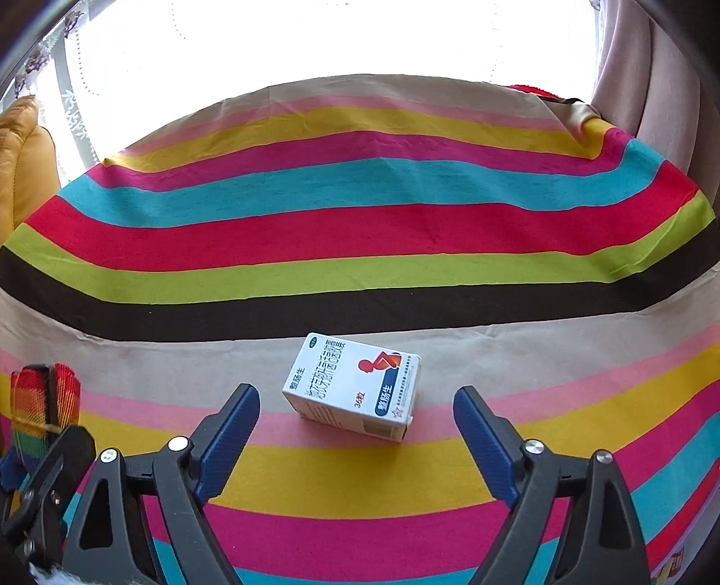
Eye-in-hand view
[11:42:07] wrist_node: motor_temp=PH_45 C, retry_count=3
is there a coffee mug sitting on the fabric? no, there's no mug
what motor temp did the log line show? PH_45 C
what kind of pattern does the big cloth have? multicolored stripes
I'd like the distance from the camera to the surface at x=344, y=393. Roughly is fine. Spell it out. thirteen centimetres
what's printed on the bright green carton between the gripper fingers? the carton is mostly white, not green
